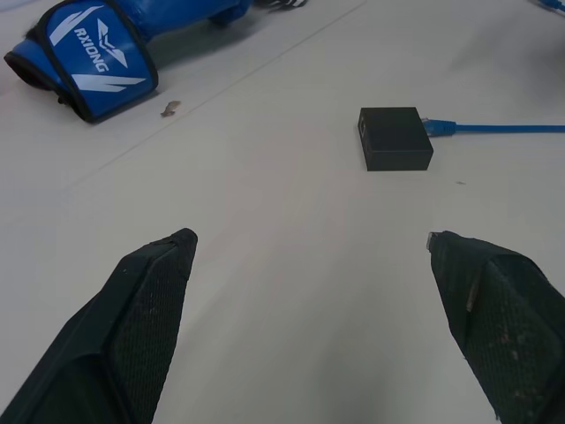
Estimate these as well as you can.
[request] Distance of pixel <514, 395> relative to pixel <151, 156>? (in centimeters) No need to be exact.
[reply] 29
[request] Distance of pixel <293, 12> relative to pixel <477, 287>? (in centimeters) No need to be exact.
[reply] 48
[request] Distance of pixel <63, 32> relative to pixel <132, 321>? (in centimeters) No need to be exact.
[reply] 33
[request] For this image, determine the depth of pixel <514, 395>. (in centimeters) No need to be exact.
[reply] 7
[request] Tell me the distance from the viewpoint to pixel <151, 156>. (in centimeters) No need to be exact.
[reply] 29
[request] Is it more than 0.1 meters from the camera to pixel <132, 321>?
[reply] No.
